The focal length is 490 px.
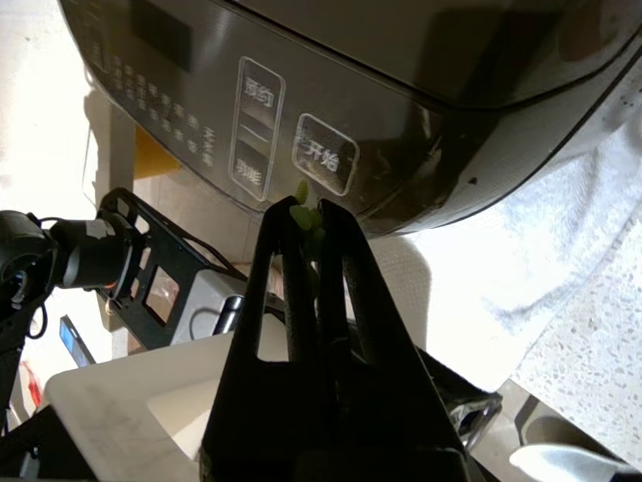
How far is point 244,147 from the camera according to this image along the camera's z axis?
0.517 feet

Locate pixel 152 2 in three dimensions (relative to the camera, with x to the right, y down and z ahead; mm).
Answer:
(-59, -83, 161)

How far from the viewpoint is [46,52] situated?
2.232ft

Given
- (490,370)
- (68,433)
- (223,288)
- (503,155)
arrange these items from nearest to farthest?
(503,155) → (68,433) → (490,370) → (223,288)

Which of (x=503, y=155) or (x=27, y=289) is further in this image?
(x=27, y=289)

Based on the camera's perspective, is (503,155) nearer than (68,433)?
Yes

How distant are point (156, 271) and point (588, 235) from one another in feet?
1.50

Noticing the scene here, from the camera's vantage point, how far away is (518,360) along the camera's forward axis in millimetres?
339

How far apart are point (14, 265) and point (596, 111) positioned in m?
0.52

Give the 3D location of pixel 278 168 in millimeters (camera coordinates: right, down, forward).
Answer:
(-14, -23, 151)

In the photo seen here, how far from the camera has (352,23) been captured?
0.11 meters

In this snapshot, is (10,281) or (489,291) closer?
(489,291)

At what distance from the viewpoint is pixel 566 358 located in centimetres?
31.8

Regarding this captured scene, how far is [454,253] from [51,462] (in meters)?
0.28

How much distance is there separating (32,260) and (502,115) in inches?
20.50

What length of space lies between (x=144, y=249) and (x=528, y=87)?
55.7 cm

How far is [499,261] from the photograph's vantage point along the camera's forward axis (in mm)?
322

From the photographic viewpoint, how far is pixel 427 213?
13.5cm

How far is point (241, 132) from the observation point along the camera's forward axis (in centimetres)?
15.6

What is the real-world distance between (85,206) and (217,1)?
2.283 feet

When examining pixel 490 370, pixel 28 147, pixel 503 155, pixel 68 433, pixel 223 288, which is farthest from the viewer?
pixel 28 147

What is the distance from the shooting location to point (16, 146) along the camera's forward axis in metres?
0.90

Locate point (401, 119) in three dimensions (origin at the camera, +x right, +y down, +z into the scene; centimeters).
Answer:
(1.8, -2.9, 11.7)
